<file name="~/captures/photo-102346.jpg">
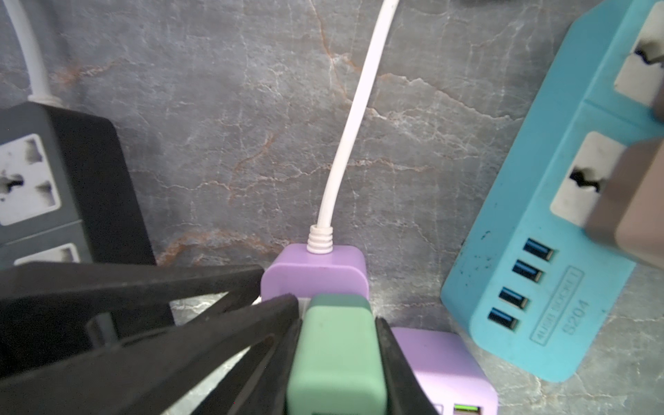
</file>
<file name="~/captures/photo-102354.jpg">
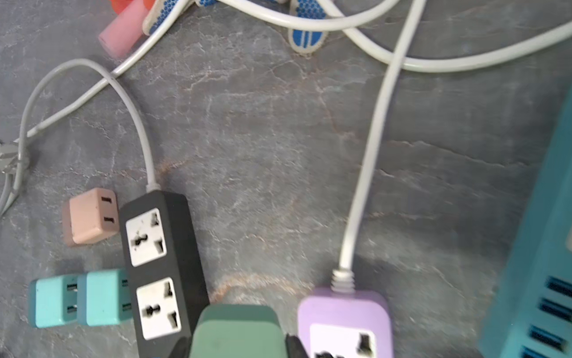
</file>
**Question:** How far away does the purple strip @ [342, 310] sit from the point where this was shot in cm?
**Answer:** 17.4 centimeters

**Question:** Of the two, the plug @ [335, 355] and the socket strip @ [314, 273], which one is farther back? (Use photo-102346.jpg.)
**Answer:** the socket strip

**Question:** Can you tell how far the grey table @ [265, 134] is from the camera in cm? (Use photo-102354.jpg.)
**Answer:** 23.5 centimeters

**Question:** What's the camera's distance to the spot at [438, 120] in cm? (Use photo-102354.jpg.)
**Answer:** 20.6 centimeters

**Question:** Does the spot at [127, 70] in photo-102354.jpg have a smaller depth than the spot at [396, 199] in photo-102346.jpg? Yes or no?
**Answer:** no

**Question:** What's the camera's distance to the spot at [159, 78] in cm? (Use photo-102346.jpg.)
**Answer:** 13.3 centimeters

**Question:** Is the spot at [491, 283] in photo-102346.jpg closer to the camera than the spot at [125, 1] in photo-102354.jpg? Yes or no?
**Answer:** yes

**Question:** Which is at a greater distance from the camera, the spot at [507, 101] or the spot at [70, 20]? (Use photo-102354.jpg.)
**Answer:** the spot at [70, 20]

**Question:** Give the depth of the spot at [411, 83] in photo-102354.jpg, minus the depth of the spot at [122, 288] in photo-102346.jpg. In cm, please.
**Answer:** 13.7 centimeters

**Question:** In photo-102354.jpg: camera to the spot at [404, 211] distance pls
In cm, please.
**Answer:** 20.3 centimeters

